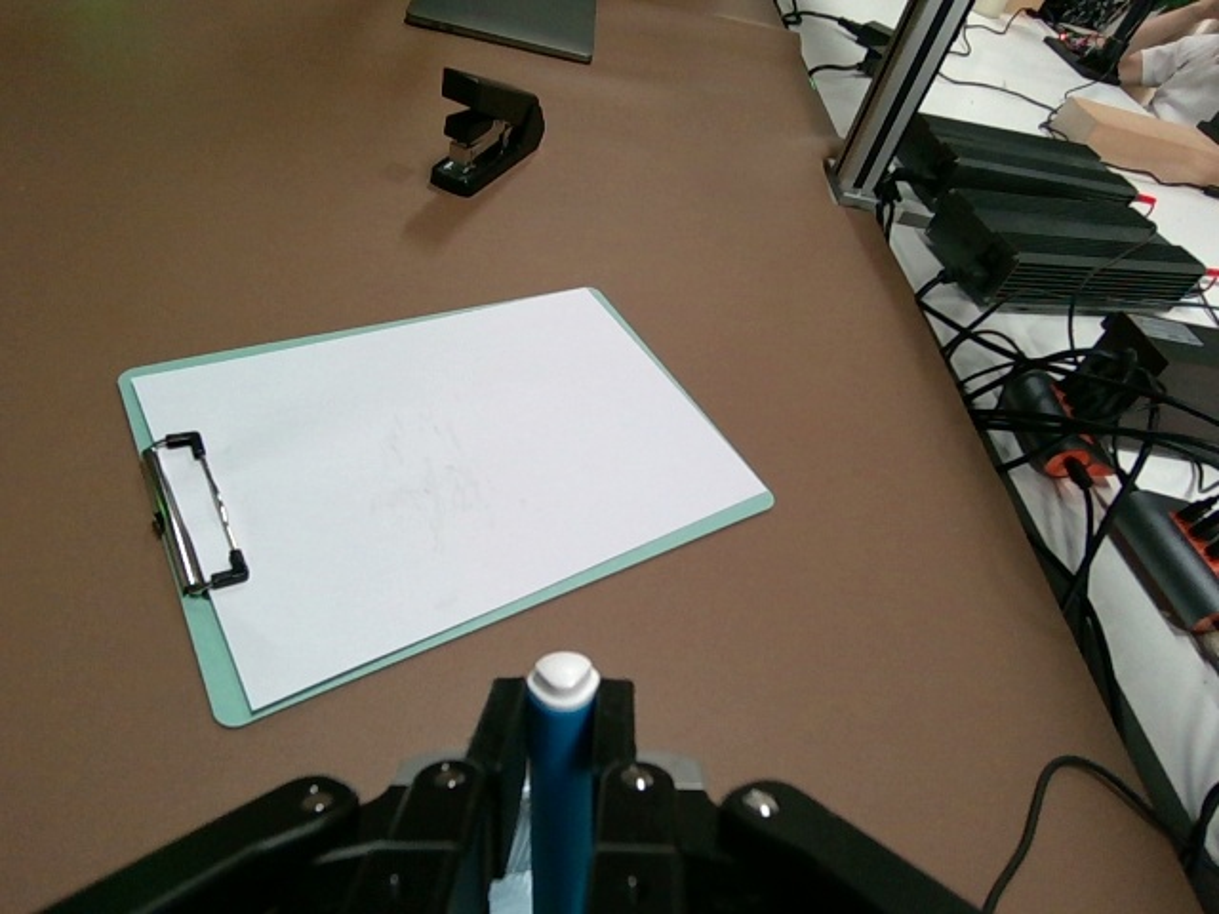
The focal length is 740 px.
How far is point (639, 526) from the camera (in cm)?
40.8
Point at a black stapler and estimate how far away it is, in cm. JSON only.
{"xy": [492, 134], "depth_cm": 61.0}
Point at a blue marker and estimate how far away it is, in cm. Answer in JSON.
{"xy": [564, 680], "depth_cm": 15.1}
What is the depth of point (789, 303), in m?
0.599
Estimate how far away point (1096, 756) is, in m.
0.376
